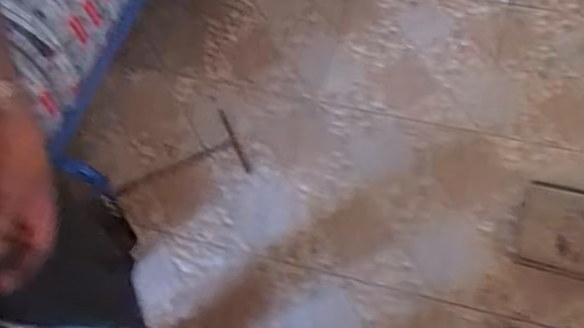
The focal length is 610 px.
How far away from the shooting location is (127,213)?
144.6 centimetres

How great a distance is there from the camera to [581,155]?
1.28m

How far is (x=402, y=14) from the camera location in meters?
1.57

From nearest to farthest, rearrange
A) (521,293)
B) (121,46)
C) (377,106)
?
1. (521,293)
2. (377,106)
3. (121,46)

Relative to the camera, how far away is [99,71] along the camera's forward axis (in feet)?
5.23

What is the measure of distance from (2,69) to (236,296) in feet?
2.81

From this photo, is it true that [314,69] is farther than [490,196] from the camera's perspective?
Yes

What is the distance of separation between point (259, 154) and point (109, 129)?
36.6 centimetres

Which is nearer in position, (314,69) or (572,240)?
(572,240)

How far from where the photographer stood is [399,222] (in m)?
1.29

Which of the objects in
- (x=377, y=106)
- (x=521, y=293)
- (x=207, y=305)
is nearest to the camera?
(x=521, y=293)

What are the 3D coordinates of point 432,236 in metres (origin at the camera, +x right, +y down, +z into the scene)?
(0.298, 0.153, 1.265)

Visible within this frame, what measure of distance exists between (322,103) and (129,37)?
0.54 m

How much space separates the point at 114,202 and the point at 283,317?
1.520 ft

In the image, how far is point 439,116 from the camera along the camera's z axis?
1411 millimetres

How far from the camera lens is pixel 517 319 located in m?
1.16

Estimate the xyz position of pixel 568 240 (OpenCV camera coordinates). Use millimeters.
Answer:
(567, 159, 1190)

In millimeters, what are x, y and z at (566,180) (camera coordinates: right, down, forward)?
(593, 35, 1256)

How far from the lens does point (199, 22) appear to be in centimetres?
169.8

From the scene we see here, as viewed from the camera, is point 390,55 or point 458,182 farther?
point 390,55

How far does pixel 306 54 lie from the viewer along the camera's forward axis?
1577 mm

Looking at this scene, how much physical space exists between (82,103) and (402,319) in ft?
2.94

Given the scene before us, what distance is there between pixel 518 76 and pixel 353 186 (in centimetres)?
49.1
